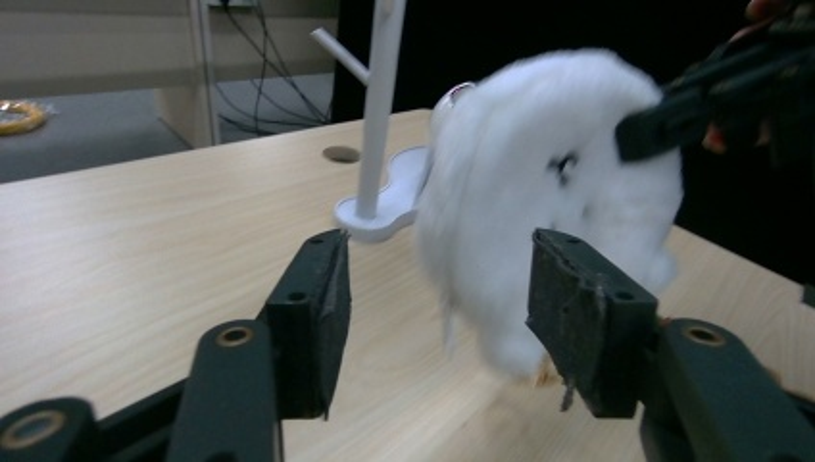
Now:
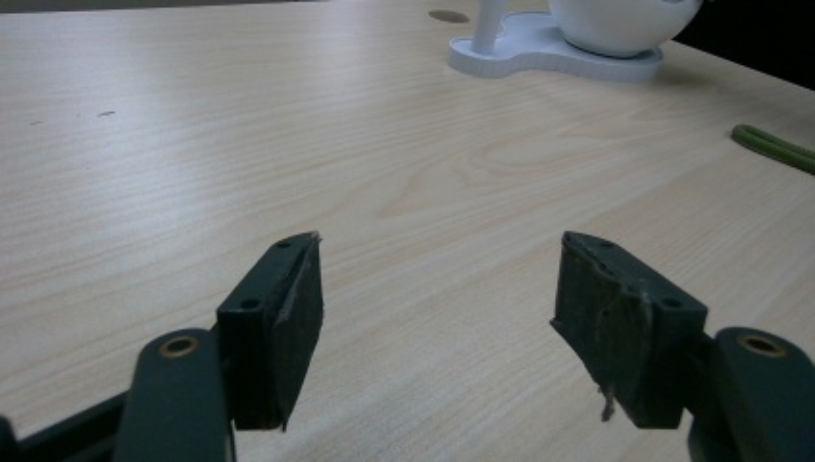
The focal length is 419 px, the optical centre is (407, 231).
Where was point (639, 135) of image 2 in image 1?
hidden
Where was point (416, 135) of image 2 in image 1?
hidden
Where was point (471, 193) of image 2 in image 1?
[345, 419]
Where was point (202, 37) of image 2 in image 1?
[78, 223]
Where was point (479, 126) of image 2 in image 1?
[359, 316]
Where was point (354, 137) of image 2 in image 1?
hidden
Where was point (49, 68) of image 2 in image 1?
out of view
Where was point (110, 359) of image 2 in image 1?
out of view
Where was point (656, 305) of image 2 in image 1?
on the gripper
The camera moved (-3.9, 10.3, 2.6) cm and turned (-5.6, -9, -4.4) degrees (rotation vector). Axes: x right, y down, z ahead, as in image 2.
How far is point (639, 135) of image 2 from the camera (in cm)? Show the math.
In image 1: hidden, so can't triangulate
Depth by eye: about 30.8 cm
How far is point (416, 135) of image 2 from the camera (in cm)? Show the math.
In image 1: hidden, so can't triangulate
Depth by eye: about 26.6 cm
